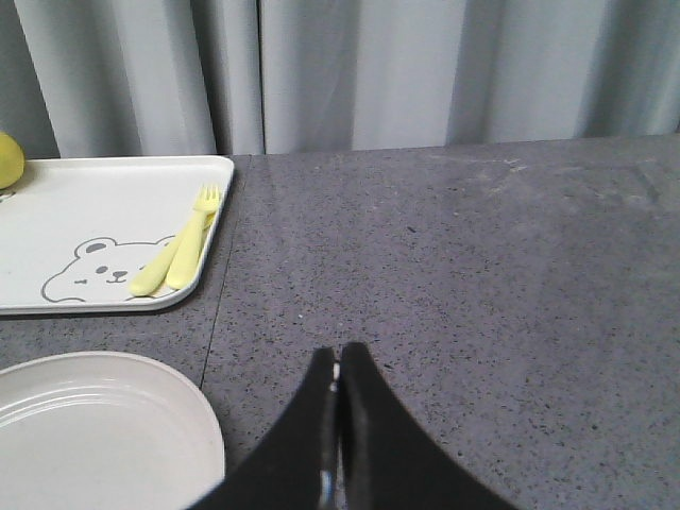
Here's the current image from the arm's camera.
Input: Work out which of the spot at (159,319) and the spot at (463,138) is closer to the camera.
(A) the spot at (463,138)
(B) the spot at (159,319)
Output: B
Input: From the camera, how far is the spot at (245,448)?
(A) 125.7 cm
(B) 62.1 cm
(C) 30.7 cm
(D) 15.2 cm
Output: C
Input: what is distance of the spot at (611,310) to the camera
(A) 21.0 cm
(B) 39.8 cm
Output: B
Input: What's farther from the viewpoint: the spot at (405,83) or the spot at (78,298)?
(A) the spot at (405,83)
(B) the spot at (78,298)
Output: A
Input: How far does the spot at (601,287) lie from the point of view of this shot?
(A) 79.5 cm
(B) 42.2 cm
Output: B
